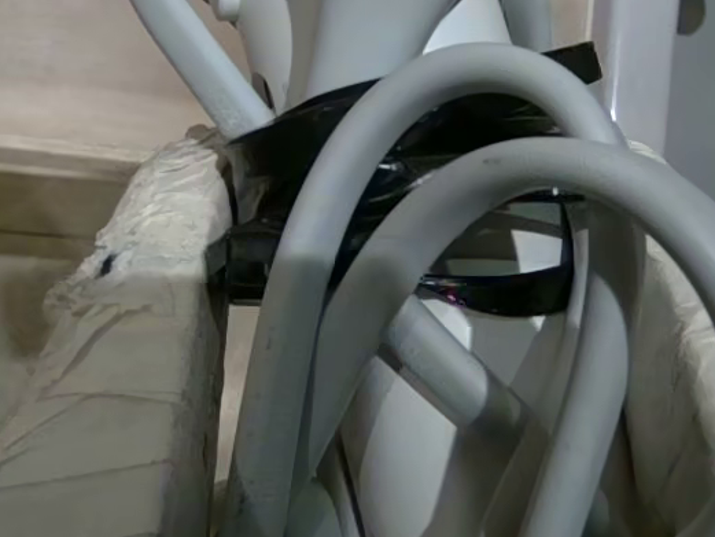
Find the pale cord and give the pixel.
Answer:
(690, 261)

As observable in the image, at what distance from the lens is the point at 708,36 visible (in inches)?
43.41

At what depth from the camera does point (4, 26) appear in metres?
0.809

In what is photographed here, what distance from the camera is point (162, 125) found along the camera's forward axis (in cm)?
86.6

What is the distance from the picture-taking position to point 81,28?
2.737ft

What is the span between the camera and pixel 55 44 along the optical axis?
0.827 metres

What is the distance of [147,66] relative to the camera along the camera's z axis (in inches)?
33.83
